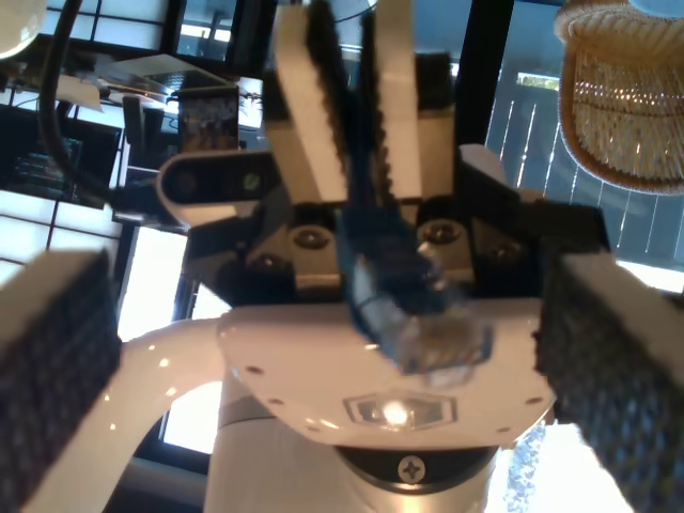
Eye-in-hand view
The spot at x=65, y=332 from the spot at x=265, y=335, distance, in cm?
Around 4.9 centimetres.
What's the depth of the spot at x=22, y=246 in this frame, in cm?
It's roughly 299.1 centimetres from the lens.
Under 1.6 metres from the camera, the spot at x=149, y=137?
no
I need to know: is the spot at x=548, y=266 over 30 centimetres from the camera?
no
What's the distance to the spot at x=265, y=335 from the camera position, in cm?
I'd say 15.1 centimetres.
